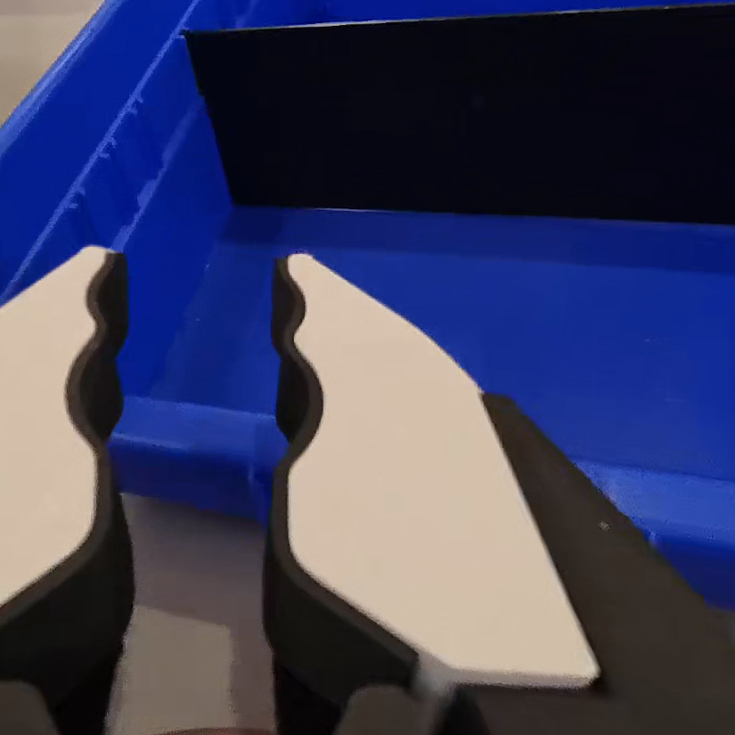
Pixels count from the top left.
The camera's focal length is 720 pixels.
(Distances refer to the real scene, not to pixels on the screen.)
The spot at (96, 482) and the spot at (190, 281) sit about 7.4 in from each other.
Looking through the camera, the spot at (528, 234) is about 10.8 in away.
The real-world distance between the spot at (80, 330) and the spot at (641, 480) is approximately 4.3 in.
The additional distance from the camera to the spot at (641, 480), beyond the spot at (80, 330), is 2.2 in.
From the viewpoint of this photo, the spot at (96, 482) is 3.0 in away.
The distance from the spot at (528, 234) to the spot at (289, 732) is 7.2 in.
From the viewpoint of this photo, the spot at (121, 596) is 3.0 in away.
